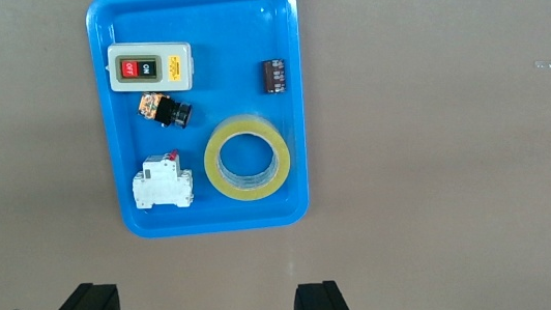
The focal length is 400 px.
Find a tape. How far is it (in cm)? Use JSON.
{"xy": [256, 187], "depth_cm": 54.2}
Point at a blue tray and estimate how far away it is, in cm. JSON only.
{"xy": [237, 23], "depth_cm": 52.8}
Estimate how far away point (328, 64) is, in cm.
54.4
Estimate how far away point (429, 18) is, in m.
0.53
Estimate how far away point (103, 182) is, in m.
0.59
